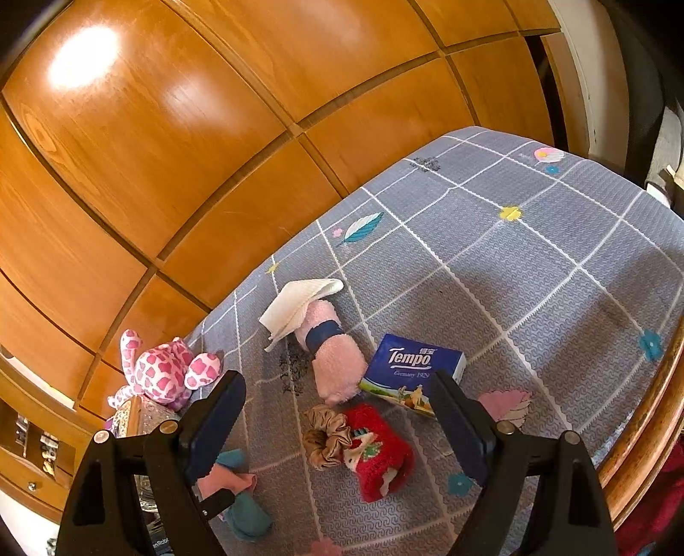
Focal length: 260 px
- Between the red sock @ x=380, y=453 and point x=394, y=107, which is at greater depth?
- Point x=394, y=107 is further away.
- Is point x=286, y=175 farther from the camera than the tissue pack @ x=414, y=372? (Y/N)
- Y.
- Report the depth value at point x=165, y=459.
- Looks like 5.5 centimetres.
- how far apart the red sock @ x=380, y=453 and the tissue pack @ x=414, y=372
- 6.7 centimetres or so.
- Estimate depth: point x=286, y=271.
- It's about 42.3 centimetres away.
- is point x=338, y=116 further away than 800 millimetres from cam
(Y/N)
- N.
